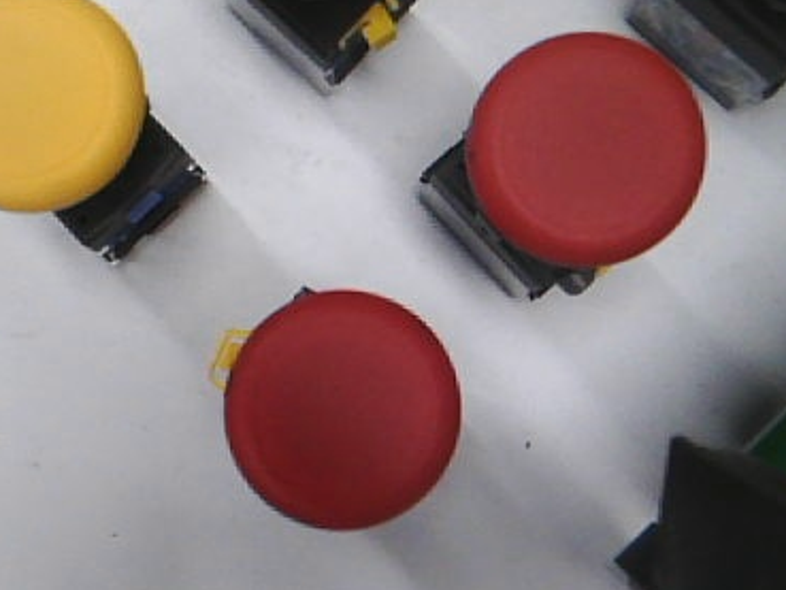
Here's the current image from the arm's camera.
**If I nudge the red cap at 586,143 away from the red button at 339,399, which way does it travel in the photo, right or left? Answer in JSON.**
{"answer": "right"}

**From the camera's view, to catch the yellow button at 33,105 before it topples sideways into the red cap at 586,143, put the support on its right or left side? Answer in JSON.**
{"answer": "right"}

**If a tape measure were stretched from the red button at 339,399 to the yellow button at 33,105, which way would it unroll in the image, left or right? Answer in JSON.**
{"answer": "left"}

